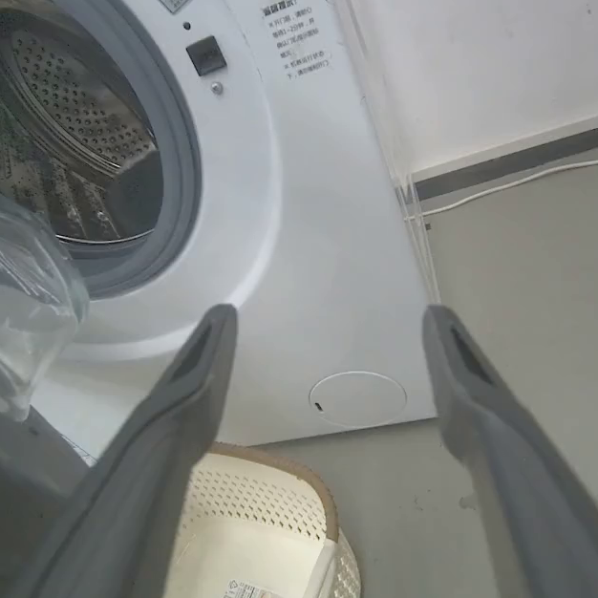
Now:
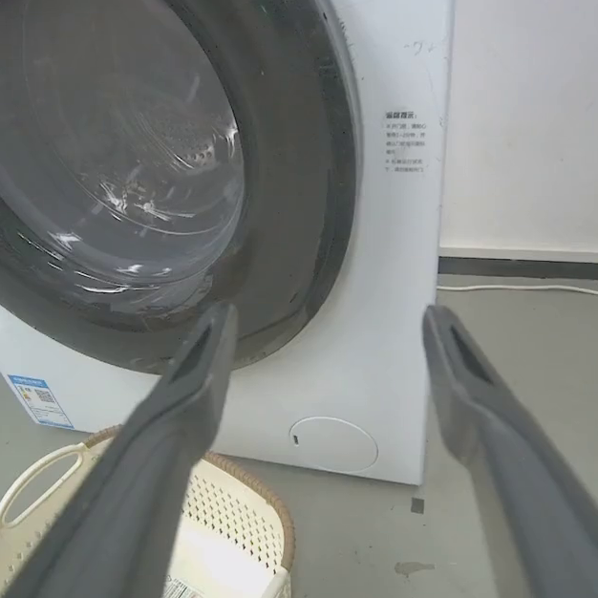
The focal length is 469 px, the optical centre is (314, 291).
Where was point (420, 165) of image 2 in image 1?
[323, 58]
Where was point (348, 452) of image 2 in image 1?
[375, 403]
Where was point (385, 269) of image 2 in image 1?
[334, 192]
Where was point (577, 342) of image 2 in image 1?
[586, 218]
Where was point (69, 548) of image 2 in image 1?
on the gripper
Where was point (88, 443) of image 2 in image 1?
hidden
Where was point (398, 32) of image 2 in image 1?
out of view
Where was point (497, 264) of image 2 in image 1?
[480, 169]
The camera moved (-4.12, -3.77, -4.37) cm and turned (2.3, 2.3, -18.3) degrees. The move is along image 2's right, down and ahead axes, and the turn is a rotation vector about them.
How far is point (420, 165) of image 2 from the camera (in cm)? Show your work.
Match in image 1: (323, 58)
Lens distortion: small
Without the rotation = (323, 58) rotated by (-2.3, -2.3, 18.3) degrees = (373, 93)
Parallax in y = 93 - 165 = -72 px
Pixels from centre = 93 - 291 = -198 px
Depth = (focal length * move down - pixels from centre * move ahead) / parallax = (469 * (-3.77) - (-198) * (-4.37)) / (-72) = (-1768.13 - 865.26) / (-72) = -2633.39 / (-72) = 36.6 cm
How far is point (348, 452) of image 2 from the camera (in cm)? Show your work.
Match in image 1: (375, 403)
Lens distortion: small
Without the rotation = (375, 403) rotated by (-2.3, -2.3, 18.3) degrees = (315, 433)
Parallax in x = 315 - 348 = -33 px
Pixels from centre = 315 - 314 = 1 px
Depth = (focal length * move right - pixels from centre * move ahead) / parallax = (469 * (-4.12) - 1 * (-4.37)) / (-33) = (-1932.28 - (-4.37)) / (-33) = -1927.91 / (-33) = 58.4 cm
